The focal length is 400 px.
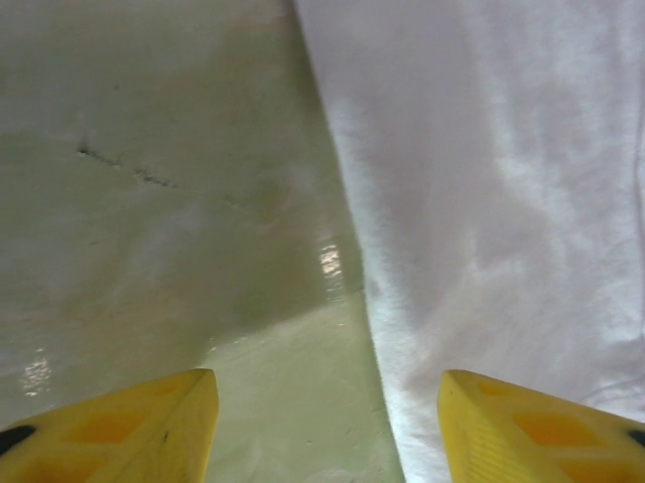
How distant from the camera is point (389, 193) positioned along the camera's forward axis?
0.367 feet

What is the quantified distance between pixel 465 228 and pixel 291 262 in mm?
59

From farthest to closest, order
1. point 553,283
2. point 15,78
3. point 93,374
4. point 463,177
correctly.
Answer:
point 553,283 → point 463,177 → point 93,374 → point 15,78

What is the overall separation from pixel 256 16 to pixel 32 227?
0.064 meters

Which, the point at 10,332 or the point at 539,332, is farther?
the point at 539,332

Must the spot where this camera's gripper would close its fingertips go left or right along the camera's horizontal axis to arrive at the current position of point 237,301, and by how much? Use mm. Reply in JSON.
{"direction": "left", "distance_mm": 23}

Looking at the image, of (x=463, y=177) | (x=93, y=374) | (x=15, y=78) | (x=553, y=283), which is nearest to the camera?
(x=15, y=78)

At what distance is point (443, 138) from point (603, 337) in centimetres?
13.8

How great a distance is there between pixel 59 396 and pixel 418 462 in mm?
124

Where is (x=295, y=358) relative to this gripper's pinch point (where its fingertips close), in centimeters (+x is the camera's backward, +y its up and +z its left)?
(-1.9, -0.4, 0.9)

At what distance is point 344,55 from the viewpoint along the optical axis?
0.314ft

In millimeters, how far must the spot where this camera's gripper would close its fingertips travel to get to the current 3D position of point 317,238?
33

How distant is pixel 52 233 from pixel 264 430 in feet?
0.257

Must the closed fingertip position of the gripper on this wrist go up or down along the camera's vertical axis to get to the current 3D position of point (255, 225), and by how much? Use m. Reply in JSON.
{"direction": "up", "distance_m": 0.034}

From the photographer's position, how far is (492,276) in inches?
5.48

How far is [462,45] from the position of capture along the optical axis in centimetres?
10.8

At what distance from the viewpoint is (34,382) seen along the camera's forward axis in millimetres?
88

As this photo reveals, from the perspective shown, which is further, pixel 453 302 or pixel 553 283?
pixel 553 283

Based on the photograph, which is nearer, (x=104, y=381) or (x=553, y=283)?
(x=104, y=381)

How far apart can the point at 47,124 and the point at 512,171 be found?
12.7 cm

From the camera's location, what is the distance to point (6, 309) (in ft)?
0.267

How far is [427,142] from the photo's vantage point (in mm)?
112

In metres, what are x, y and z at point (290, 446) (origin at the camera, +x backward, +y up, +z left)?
(-0.123, -0.064, 0.010)

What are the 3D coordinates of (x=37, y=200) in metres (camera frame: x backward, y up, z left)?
(-0.078, 0.008, 0.057)

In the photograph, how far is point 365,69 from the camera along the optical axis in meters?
0.099

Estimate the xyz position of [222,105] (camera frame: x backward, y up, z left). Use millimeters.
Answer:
(-88, 30, 22)

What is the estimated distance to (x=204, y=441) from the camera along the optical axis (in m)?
0.086
